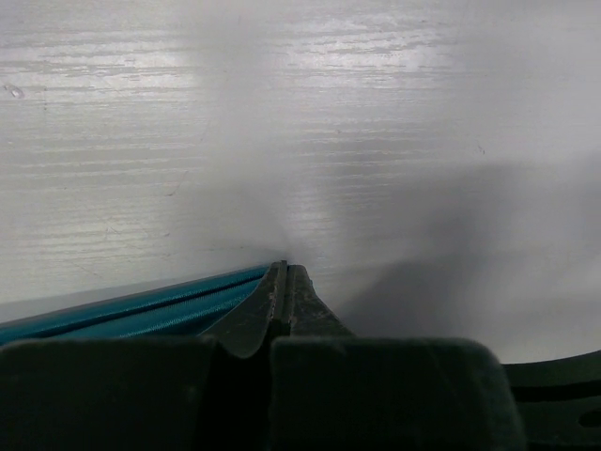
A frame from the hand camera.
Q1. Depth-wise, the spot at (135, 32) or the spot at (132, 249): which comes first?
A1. spot at (135, 32)

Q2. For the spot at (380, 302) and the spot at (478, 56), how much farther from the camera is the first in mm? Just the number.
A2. 38

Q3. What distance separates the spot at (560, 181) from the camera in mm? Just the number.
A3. 165

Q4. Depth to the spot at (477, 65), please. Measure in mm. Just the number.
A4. 139

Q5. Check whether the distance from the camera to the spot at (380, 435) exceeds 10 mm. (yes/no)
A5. Yes

